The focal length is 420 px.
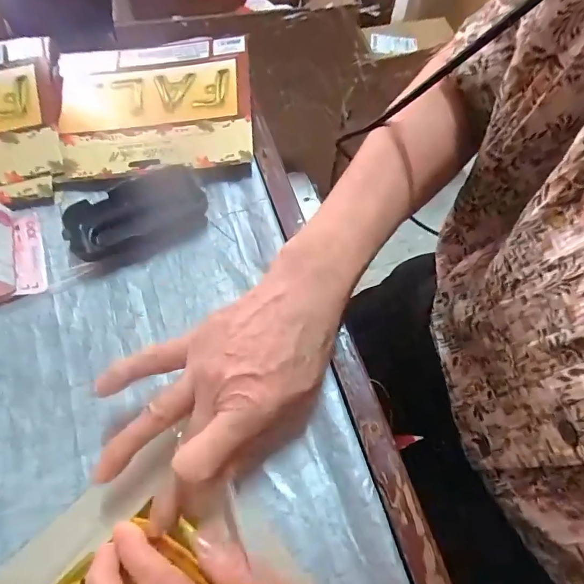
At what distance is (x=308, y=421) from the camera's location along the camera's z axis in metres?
0.29

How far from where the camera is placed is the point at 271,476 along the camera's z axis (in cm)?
27.7

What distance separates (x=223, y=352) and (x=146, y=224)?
0.17 metres

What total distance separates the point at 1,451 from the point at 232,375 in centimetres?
18.0

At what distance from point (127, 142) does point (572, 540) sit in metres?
0.44

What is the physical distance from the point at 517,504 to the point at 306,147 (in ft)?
3.15

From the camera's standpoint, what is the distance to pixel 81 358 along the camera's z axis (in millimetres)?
312

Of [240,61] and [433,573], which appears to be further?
[240,61]

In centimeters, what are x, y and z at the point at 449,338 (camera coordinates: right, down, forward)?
(12.8, 3.8, 34.1)

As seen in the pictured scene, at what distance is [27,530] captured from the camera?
264 millimetres

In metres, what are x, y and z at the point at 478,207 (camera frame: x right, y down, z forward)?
(0.148, -0.067, 0.331)

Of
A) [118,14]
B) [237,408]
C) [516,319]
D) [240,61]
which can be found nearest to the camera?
[237,408]

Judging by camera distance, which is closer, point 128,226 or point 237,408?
point 237,408

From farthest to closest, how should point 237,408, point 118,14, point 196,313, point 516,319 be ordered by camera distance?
point 118,14 → point 196,313 → point 516,319 → point 237,408

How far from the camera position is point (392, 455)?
0.27 metres

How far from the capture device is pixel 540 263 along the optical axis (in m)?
0.23

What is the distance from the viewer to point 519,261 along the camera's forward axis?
24.8cm

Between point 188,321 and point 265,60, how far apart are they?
0.69 meters

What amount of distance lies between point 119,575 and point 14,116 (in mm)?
384

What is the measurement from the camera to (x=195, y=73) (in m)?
0.41

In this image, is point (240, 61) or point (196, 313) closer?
point (196, 313)

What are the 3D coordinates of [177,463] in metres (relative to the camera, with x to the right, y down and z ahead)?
(-0.061, 0.091, 0.222)

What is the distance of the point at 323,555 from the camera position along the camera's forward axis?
10.18 inches
